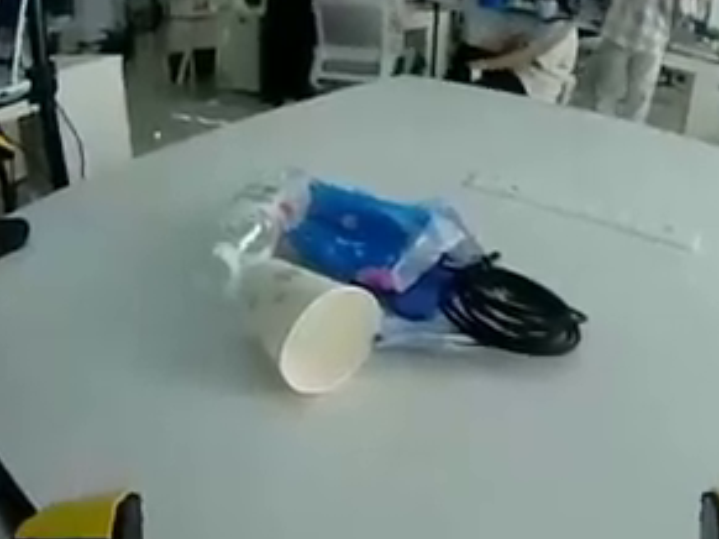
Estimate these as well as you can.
Tell me how wide the white paper cup is. Give it in inches. A rough figure will do. -> Best guess: 3 inches.
Camera distance of the white paper cup, in inches? A rough figure will do. -> That's 12 inches.
